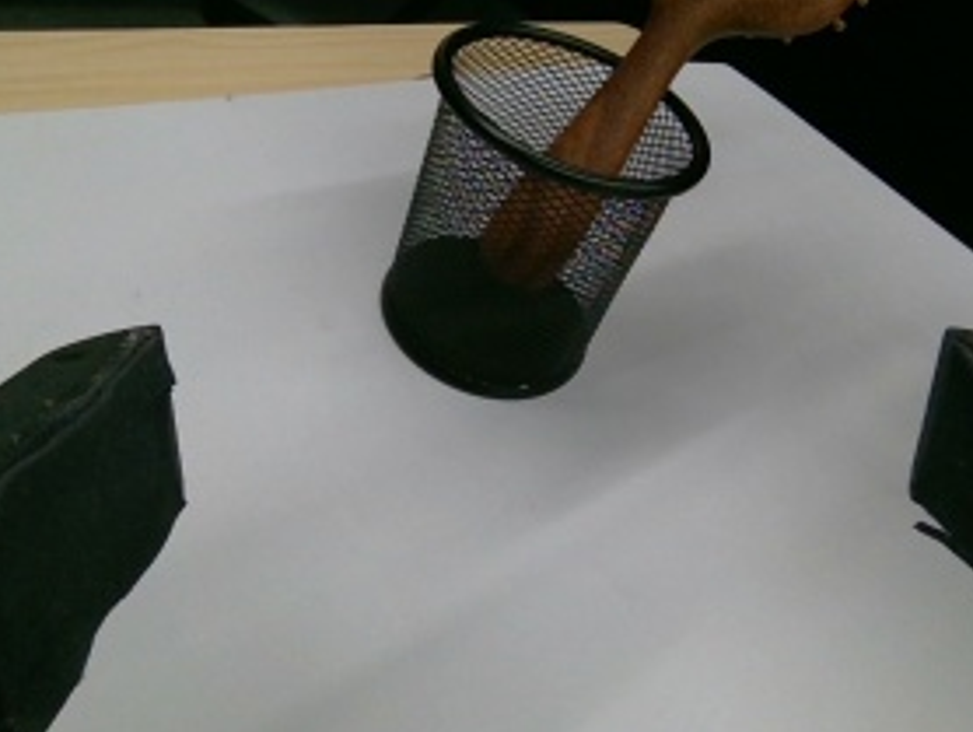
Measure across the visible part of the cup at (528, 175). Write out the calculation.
Actual size ≈ 12.7 cm
Edges: (412, 358), (607, 54)
Apparent size = √((607 - 412)² + (358 - 54)²) = 361 px
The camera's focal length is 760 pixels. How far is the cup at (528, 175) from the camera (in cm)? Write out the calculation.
Depth = focal length × actual size / apparent size = 760 × 12.7 / 361 = 26.7 cm
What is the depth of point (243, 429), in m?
0.235
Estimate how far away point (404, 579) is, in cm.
21.8
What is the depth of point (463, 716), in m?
0.197
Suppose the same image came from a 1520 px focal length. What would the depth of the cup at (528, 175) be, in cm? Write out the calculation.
Depth = focal length × actual size / apparent size = 1520 × 12.7 / 361 = 53.5 cm
